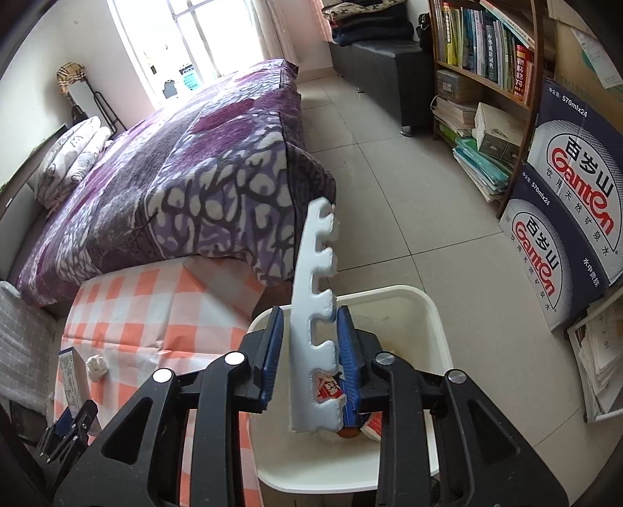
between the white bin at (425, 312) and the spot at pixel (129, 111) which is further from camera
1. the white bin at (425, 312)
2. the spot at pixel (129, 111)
2
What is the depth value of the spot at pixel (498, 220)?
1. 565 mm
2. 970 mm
1
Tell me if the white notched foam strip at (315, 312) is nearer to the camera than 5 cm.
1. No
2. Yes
1
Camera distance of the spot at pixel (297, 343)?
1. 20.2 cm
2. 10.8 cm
2
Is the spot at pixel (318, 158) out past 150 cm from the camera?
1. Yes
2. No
2
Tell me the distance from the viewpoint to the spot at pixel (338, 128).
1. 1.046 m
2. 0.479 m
1
